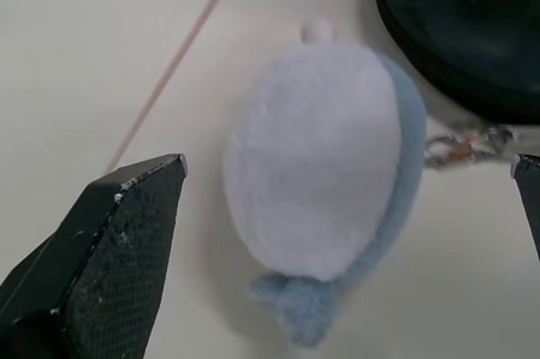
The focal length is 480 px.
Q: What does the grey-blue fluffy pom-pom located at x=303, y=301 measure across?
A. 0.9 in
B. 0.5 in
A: A
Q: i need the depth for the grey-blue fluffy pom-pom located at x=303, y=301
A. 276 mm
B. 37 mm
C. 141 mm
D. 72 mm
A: C
